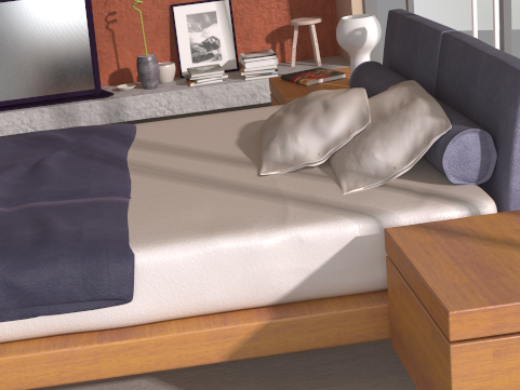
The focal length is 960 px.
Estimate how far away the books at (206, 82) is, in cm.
712.8
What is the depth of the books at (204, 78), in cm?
712.9
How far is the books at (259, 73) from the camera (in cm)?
711.6
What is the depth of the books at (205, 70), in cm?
710.6
